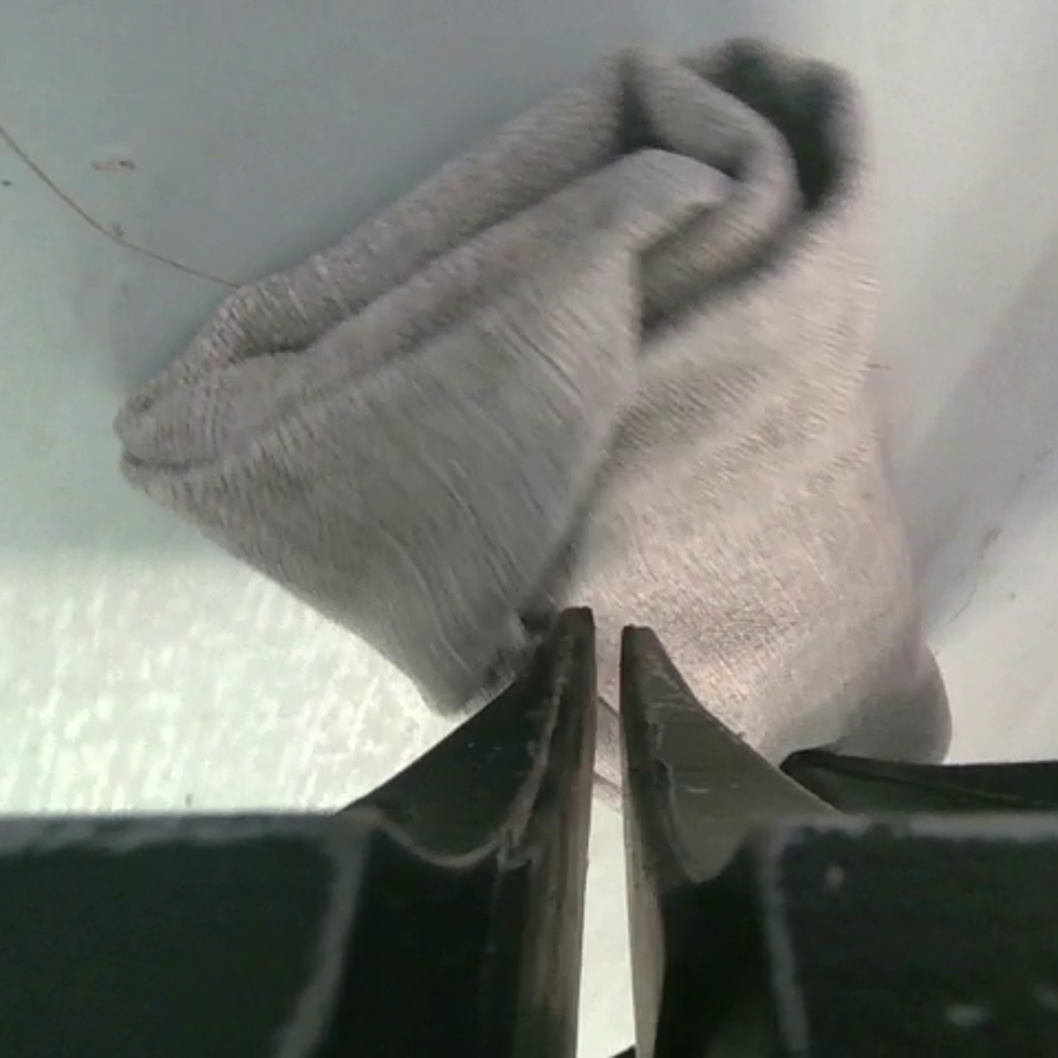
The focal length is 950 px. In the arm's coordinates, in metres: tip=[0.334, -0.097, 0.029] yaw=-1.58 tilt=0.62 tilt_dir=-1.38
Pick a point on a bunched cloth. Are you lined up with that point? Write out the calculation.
Bunched cloth: at (554, 419)
Spot straight below the gripper: (528, 565)
Offset right in the picture ~ -0.012 m, after correcting for the viewing angle (in raw pixels, the point is right of the landing spot)
Offset up in the picture ~ 0.056 m
Picture right, in the arm's axes = (cos(yaw), sin(yaw)) = (cos(-1.58), sin(-1.58)) = (-0.009, -1.000)
Picture up, in the arm's axes = (-sin(yaw), cos(yaw)) = (1.000, -0.009)
Move = offset right * picture right + offset up * picture up = -0.012 * (-0.009, -1.000) + 0.056 * (1.000, -0.009) = (0.056, 0.011) m
Goal = tip + move = (0.334, -0.097) + (0.056, 0.011) = (0.390, -0.086) m
Length of the move = sqrt(0.056**2 + 0.011**2) = 0.057 m
Lined up (within 0.02 m)? 0.057 >= 0.02, so no
